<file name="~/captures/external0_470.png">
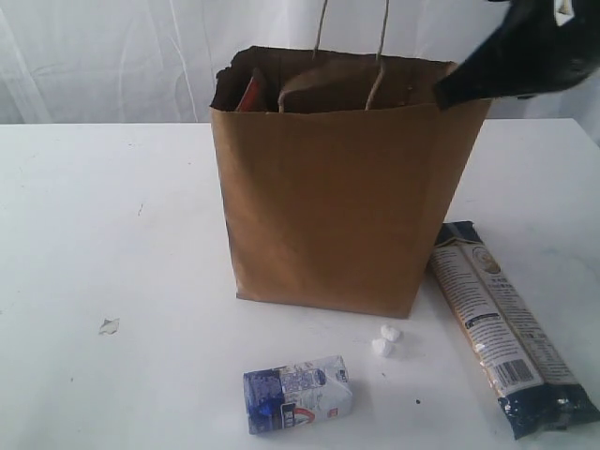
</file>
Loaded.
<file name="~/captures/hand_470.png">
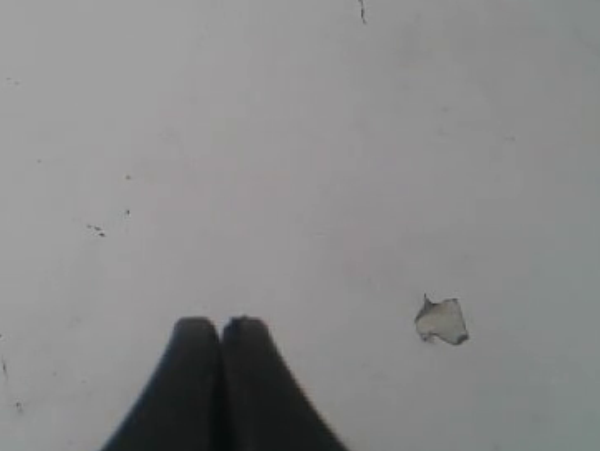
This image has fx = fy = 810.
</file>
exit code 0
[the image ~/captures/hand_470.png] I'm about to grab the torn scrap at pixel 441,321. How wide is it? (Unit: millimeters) ~19 mm
